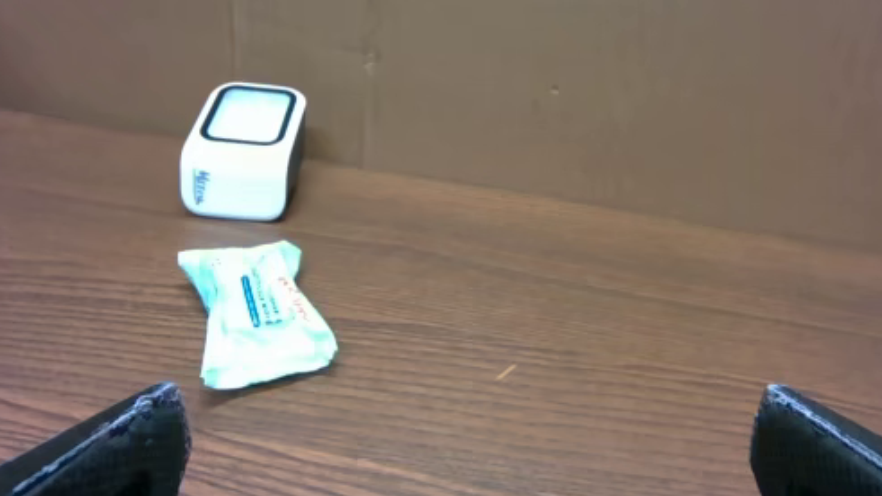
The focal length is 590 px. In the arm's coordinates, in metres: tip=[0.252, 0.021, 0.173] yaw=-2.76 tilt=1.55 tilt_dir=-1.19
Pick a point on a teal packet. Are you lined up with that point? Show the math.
Teal packet: at (270, 340)
Going straight down, the gripper lands: below the image
Error right in the image ≈ -0.096 m
Error up in the image ≈ 0.195 m
Image right, in the arm's axes = (cos(yaw), sin(yaw)) = (cos(-2.76), sin(-2.76)) = (-0.928, -0.372)
Image up, in the arm's axes = (-sin(yaw), cos(yaw)) = (0.372, -0.928)
Move = error right × image right + error up × image up = -0.096 × (-0.928, -0.372) + 0.195 × (0.372, -0.928) = (0.162, -0.145) m
New position = tip + move = (0.252, 0.021) + (0.162, -0.145) = (0.414, -0.124) m
Distance to move = √(0.162² + (-0.145)²) = 0.217 m
Lined up (within 0.02 m)? 0.217 ≥ 0.02, so no
